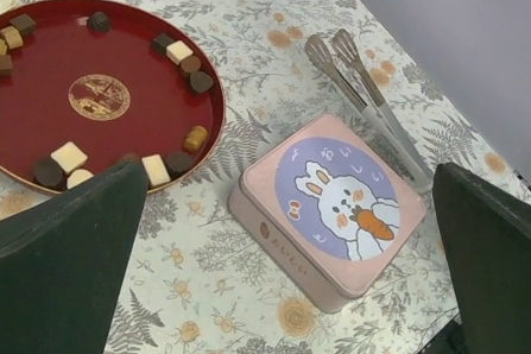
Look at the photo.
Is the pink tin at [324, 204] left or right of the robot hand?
Right.

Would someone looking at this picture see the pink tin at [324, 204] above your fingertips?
No.

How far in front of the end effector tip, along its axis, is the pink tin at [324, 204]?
0.205 meters.

